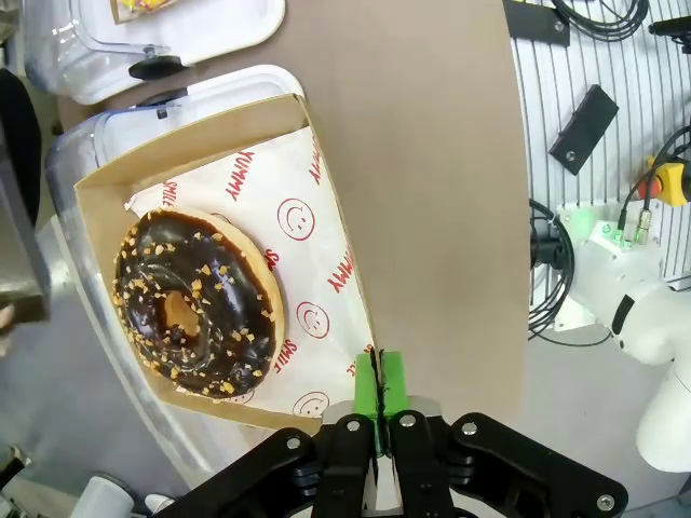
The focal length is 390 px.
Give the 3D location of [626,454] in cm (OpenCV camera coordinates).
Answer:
(187.7, 126.4, 189.7)

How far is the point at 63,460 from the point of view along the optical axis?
88.39 inches

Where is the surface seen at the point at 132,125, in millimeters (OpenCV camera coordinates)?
(-257, -168, 406)

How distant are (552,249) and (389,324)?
12.01 inches

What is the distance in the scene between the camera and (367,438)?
10.0 centimetres

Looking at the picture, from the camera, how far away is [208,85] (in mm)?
381

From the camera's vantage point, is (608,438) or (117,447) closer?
(608,438)

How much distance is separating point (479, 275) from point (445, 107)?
21.6cm

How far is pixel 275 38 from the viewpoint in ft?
1.251

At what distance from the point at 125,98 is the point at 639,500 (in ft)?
13.068

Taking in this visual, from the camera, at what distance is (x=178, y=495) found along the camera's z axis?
87.38 inches

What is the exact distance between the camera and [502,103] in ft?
1.310

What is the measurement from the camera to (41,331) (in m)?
1.691

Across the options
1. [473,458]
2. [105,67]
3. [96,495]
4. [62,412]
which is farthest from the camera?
[96,495]

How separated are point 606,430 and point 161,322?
2.467m

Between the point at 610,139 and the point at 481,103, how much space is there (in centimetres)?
32.1

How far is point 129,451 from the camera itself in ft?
6.733

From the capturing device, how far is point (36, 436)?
2.161m

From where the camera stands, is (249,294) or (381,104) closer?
(249,294)

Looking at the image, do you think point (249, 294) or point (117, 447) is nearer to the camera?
point (249, 294)

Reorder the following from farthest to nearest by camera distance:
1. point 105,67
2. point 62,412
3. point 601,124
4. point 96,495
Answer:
point 96,495, point 62,412, point 601,124, point 105,67

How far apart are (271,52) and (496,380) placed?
1.791 feet

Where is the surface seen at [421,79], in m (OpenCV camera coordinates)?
(0.085, -0.205, 0.395)
